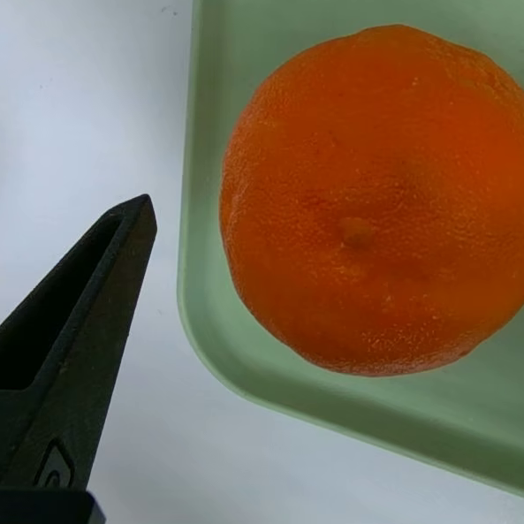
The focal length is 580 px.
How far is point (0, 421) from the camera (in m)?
0.068
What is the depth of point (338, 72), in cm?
10.1
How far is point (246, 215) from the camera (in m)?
0.106
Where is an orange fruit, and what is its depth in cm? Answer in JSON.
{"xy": [390, 201], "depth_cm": 9.4}
